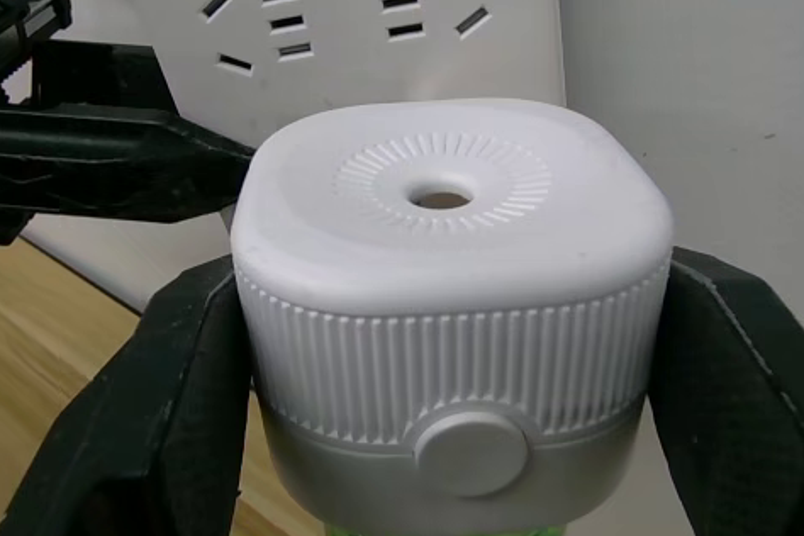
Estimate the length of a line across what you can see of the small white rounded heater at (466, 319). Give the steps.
Actual size ≈ 4.9 cm
Edges: (249, 327), (657, 313)
Size in pixels = √((657 − 249)² + (327 − 313)²) = 408 px
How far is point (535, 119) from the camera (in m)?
0.11
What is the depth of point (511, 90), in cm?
14.0
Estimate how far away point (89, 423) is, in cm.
6.3
